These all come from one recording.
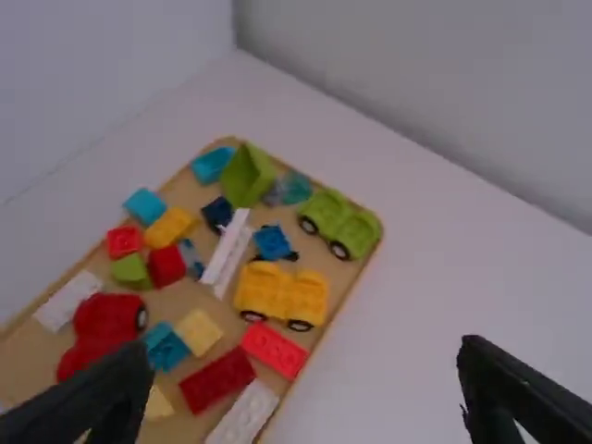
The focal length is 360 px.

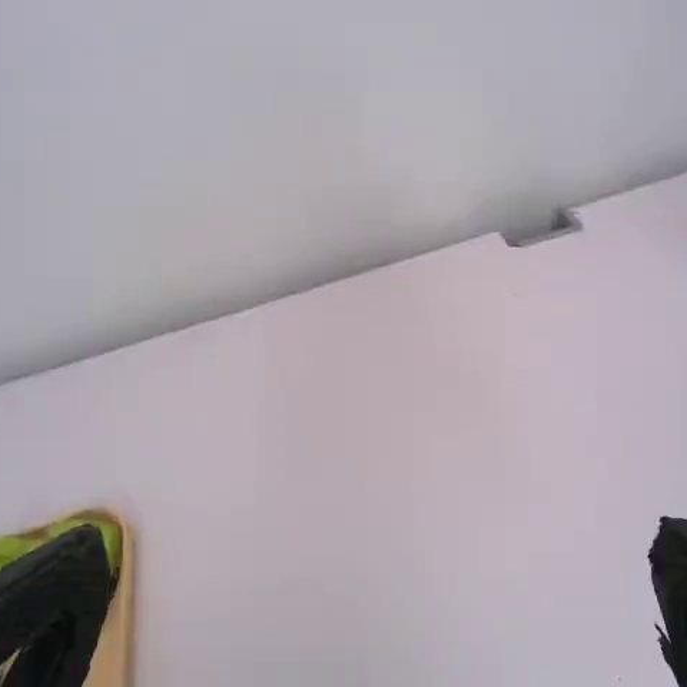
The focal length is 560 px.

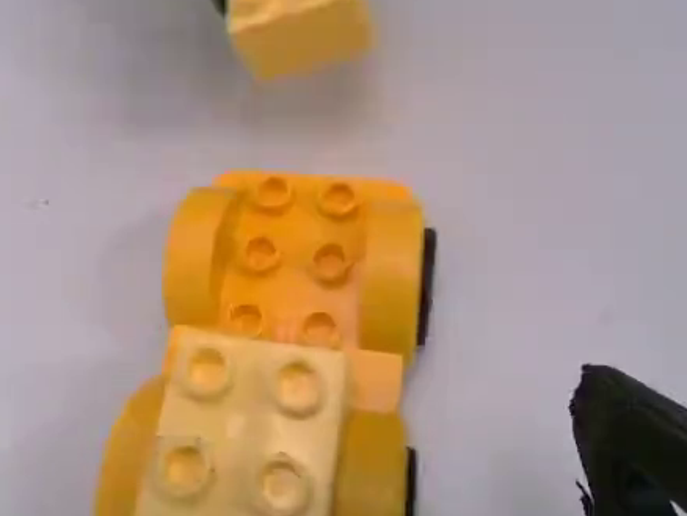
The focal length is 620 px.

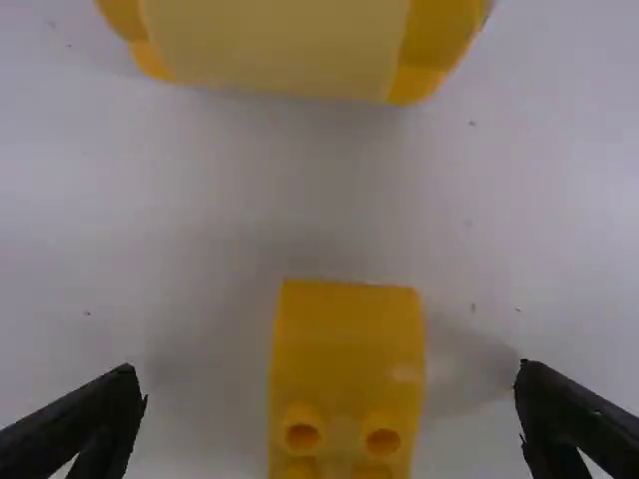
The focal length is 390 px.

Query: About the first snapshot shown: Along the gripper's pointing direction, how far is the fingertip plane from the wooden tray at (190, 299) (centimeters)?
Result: 24.5
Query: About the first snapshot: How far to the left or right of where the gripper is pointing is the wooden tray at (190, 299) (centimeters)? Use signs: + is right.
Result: -12.4
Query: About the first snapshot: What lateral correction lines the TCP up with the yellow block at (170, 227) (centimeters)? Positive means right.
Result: -15.3
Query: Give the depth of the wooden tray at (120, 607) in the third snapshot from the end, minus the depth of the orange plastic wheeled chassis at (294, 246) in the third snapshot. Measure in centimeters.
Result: 17.6
